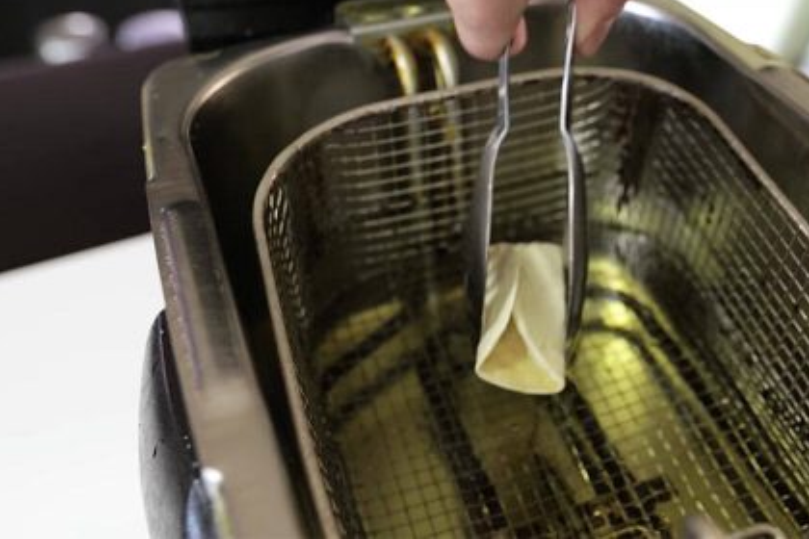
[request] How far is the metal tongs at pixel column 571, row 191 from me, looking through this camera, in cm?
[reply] I'd say 63.4 cm.
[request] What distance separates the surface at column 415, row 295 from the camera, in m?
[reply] 0.696 m from the camera.
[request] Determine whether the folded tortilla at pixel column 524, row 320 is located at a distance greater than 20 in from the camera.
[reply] yes
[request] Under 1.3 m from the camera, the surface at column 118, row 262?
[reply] yes
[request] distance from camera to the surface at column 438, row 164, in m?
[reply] The depth is 0.669 m.
